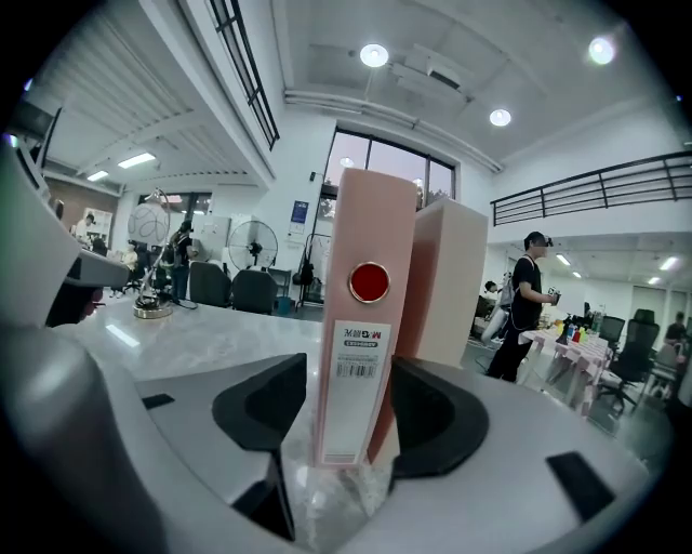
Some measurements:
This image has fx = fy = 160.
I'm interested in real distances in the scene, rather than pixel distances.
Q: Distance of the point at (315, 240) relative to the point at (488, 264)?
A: 4701 mm.
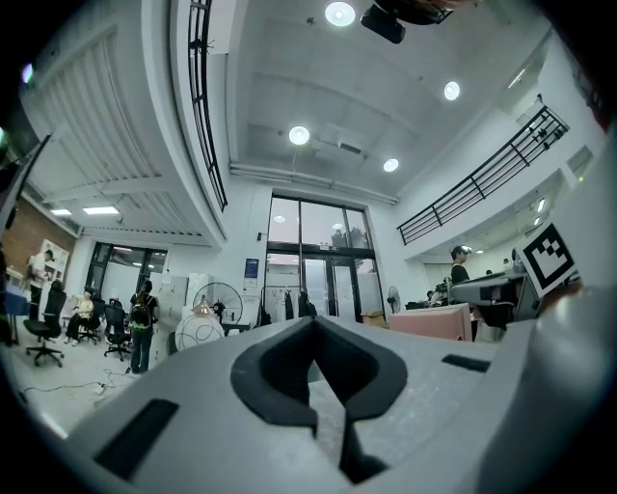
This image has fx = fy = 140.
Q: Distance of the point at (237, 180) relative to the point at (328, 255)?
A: 3547 mm.
